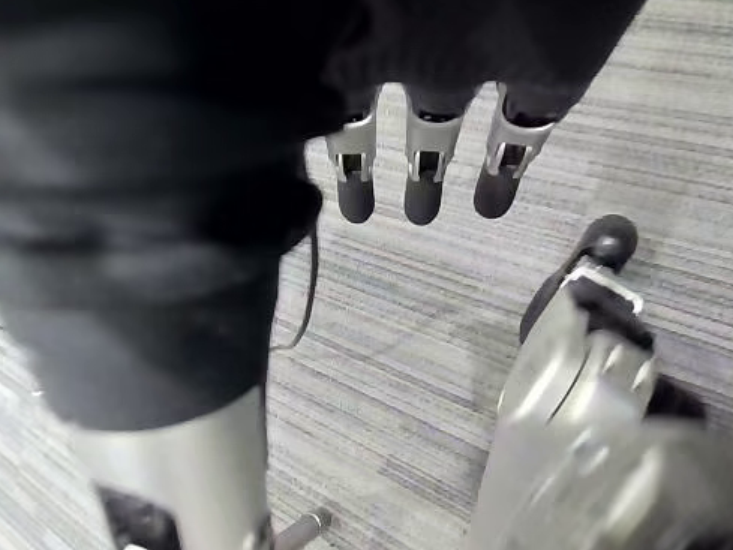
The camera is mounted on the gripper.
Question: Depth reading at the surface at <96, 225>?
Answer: Estimated at 6.1 cm.

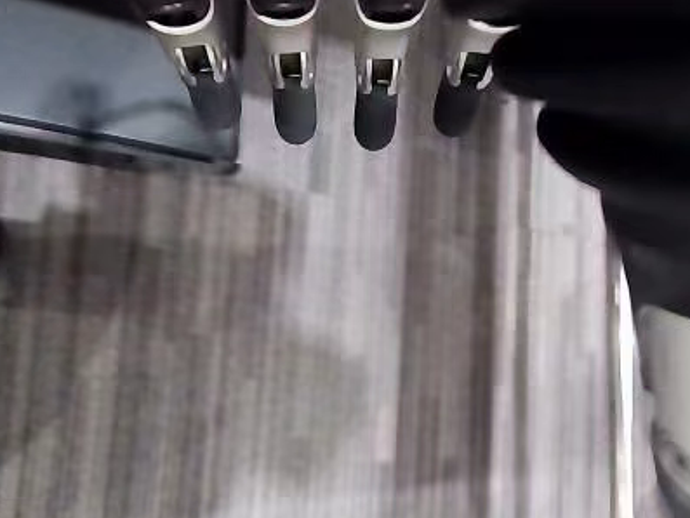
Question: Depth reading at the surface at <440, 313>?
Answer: Estimated at 73.3 cm.

